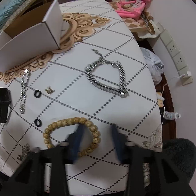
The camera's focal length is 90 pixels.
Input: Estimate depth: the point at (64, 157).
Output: The camera is 6.4 cm from the point at (64, 157).
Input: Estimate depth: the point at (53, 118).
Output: The camera is 12.7 cm from the point at (53, 118).
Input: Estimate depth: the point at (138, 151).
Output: The camera is 6.5 cm from the point at (138, 151).
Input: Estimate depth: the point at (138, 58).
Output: The camera is 14.6 cm from the point at (138, 58).
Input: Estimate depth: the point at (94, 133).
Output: The camera is 12.2 cm from the point at (94, 133).
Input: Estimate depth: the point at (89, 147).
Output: The camera is 12.1 cm from the point at (89, 147).
